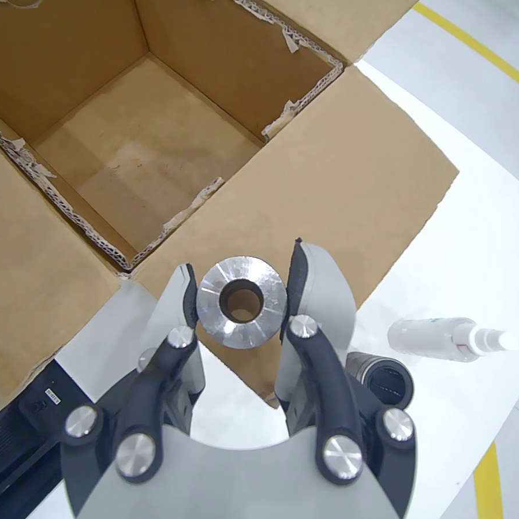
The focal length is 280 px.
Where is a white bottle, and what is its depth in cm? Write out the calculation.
Location: (433, 336)
Edges: (450, 360), (455, 317)
Apparent size = √((455 - 450)² + (360 - 317)²) = 43 px
Actual size ≈ 3.8 cm
Depth = focal length · actual size / apparent size = 280 · 3.8 / 43 = 24.7 cm
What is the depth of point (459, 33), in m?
1.318
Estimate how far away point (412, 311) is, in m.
0.327
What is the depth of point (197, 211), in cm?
18.1
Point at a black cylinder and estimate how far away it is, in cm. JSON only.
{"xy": [381, 376], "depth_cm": 24.9}
